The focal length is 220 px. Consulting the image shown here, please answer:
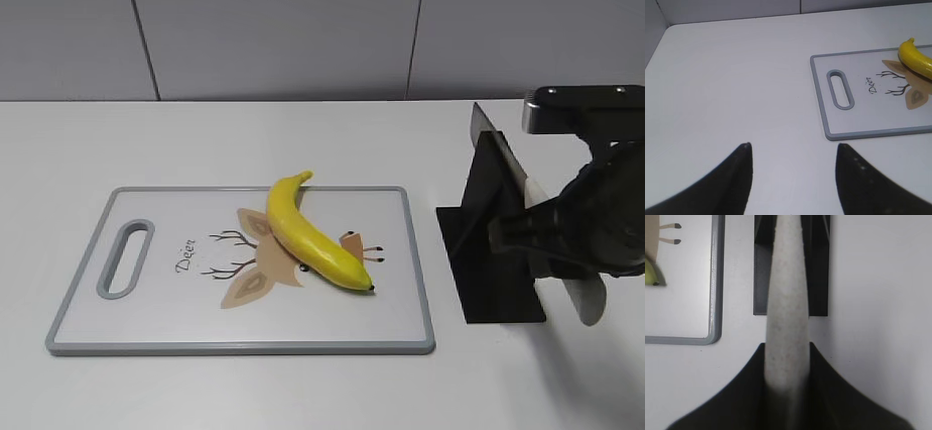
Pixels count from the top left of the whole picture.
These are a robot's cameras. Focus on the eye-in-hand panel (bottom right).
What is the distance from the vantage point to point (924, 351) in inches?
9.33

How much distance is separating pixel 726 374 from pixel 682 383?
0.158 feet

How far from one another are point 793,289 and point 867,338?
0.578 feet

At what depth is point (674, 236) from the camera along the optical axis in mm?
226

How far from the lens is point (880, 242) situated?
0.762ft

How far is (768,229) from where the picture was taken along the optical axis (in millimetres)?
188

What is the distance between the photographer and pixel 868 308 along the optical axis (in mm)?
235

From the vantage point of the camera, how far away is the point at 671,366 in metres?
0.237

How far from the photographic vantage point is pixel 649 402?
23.8 cm

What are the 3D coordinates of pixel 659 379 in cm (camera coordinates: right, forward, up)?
(-13.8, 23.7, -7.0)

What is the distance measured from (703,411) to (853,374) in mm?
201

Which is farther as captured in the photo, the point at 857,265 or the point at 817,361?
the point at 857,265

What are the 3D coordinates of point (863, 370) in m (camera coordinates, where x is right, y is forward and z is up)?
(0.080, 0.238, -0.060)

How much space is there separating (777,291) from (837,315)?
0.161 m

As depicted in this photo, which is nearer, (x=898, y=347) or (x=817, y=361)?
(x=817, y=361)

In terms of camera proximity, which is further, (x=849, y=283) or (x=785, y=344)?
(x=849, y=283)

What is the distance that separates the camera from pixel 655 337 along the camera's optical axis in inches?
9.07
